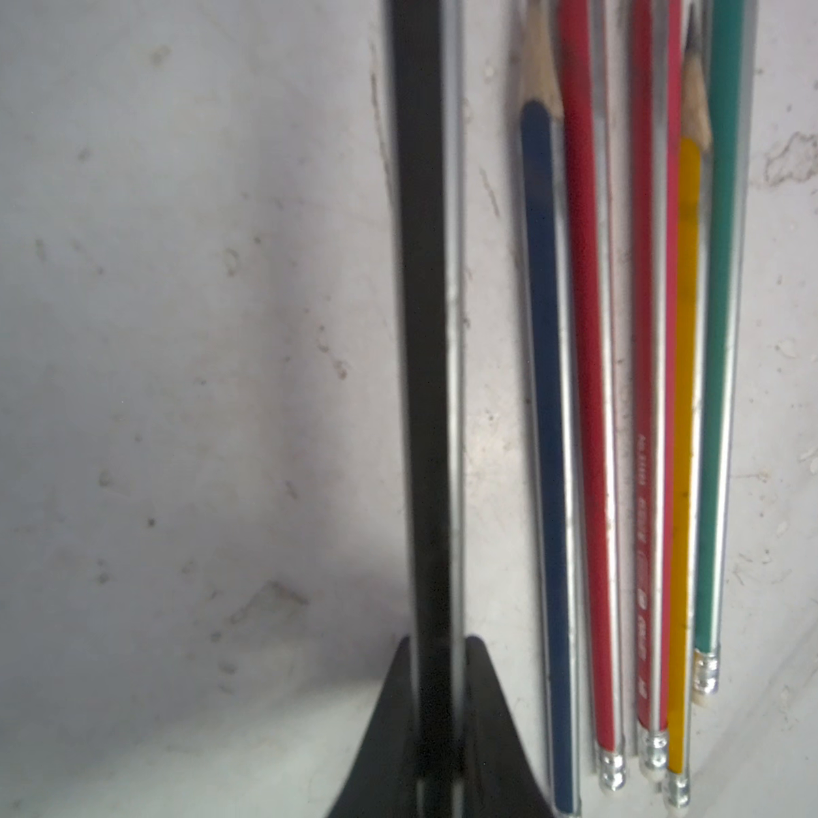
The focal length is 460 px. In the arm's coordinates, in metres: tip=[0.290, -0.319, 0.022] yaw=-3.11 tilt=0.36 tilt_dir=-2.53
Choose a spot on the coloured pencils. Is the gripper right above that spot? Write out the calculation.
Coloured pencils: at (644, 422)
Going straight down, the gripper lands at: (442, 648)
Gap right in the picture ≈ 0.043 m
Gap up in the picture ≈ 0.045 m
Picture right, in the arm's axes = (cos(yaw), sin(yaw)) = (cos(-3.11), sin(-3.11)) = (-1.000, -0.032)
Picture up, in the arm's axes = (-sin(yaw), cos(yaw)) = (0.032, -1.000)
Move = gap right × picture right + gap up × picture up = 0.043 × (-1.000, -0.032) + 0.045 × (0.032, -1.000) = (-0.042, -0.046) m
Target = tip + move = (0.290, -0.319) + (-0.042, -0.046) = (0.248, -0.365) m
Length of the move = √((-0.042)² + (-0.046)²) = 0.062 m
Lined up (within 0.02 m)? 0.062 ≥ 0.02, so no
